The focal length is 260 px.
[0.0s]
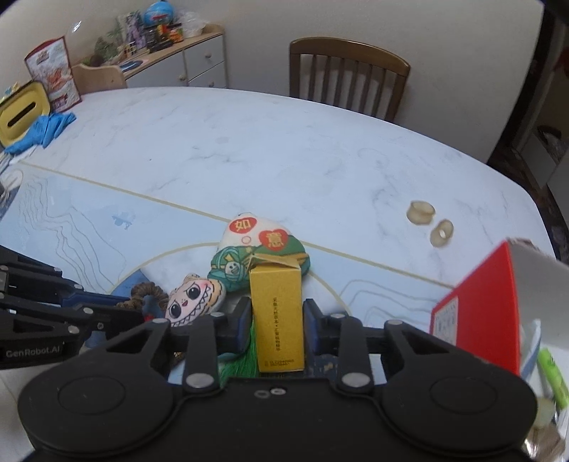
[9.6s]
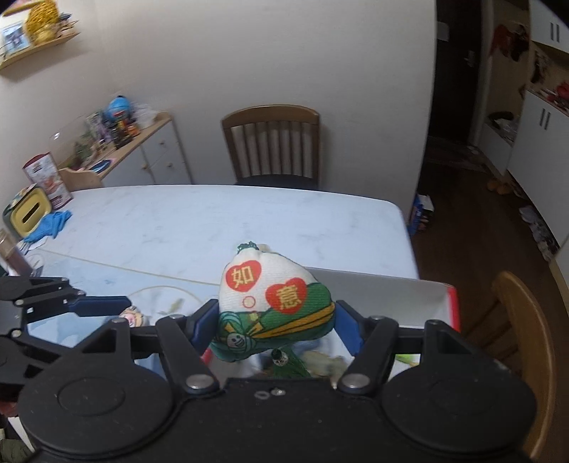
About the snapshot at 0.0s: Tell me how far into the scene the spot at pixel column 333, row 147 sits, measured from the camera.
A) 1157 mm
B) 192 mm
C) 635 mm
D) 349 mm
D) 349 mm
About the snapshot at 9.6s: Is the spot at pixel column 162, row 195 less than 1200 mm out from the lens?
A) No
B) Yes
B) Yes
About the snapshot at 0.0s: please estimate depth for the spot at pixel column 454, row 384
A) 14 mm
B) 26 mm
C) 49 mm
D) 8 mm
C) 49 mm
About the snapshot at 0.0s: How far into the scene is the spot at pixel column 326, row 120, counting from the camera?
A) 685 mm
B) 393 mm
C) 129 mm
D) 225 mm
B) 393 mm
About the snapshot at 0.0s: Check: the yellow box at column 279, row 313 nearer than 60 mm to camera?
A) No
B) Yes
A) No
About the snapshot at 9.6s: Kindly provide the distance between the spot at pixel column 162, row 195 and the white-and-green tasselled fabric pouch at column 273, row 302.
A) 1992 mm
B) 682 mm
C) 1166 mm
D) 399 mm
B) 682 mm
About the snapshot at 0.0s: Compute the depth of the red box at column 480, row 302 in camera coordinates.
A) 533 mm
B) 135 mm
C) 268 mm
B) 135 mm
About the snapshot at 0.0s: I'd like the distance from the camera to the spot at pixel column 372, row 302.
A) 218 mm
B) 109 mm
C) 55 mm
A) 218 mm
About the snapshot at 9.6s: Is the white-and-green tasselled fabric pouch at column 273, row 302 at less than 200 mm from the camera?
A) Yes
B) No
A) Yes
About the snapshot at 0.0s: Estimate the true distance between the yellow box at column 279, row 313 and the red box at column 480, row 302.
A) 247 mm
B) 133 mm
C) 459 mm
B) 133 mm
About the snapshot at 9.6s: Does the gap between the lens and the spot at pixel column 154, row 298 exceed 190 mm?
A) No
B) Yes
B) Yes
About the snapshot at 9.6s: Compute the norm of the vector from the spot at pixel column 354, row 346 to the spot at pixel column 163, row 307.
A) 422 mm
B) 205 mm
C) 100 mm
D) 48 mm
A) 422 mm
